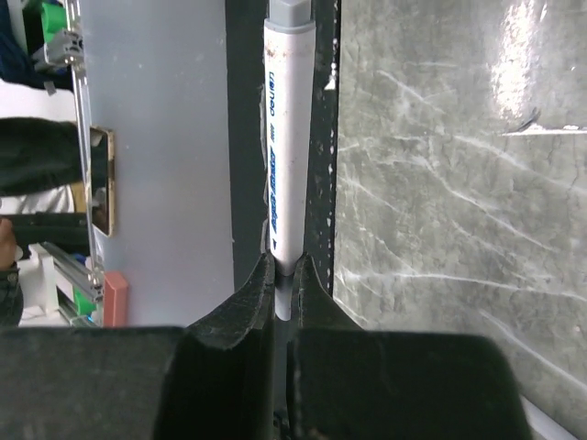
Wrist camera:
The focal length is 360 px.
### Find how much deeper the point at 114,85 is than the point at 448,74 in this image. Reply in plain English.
Relative to the camera, the point at 114,85 is deeper than the point at 448,74 by 301 mm.

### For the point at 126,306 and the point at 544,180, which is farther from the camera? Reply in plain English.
For the point at 126,306 versus the point at 544,180, the deeper object is the point at 126,306.

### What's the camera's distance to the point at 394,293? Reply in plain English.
The camera's distance to the point at 394,293 comes out to 236 mm.

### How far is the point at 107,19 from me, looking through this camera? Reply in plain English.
The scene depth at the point at 107,19 is 484 mm.

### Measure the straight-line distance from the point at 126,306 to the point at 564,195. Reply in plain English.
The point at 126,306 and the point at 564,195 are 593 mm apart.

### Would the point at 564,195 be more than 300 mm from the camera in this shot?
nope

